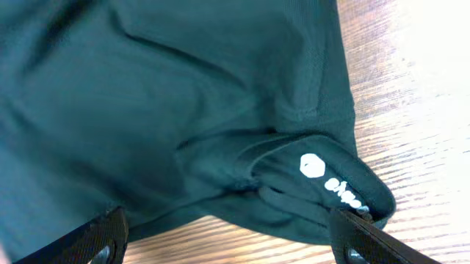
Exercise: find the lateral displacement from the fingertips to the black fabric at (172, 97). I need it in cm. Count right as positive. -5.5
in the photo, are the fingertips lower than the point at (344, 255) no
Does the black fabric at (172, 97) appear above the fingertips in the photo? yes
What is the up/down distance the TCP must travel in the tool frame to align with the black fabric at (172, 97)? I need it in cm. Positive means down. -0.9
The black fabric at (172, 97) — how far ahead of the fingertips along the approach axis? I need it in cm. 13.5
